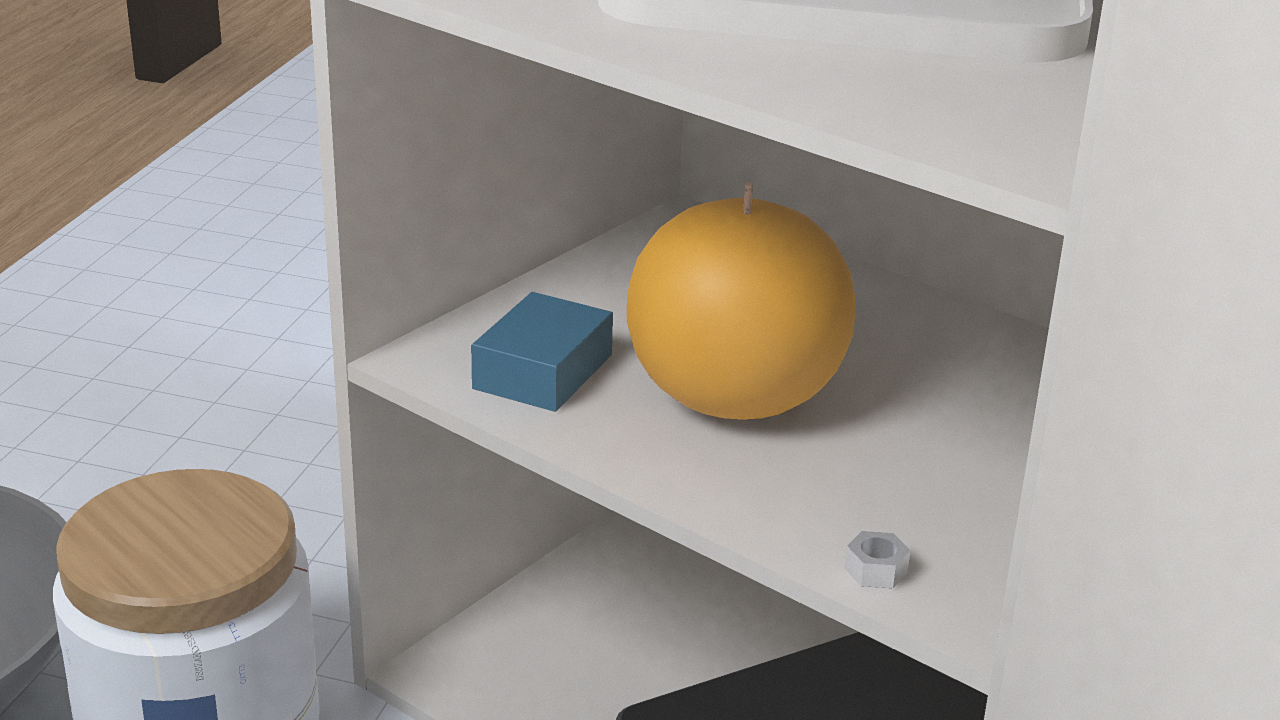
camera-to-nut at (877, 559) distance: 20.4 in.
the block at (542, 351) observed depth: 23.5 in.
true distance the nut at (877, 559) to the block at (542, 351): 5.6 in.
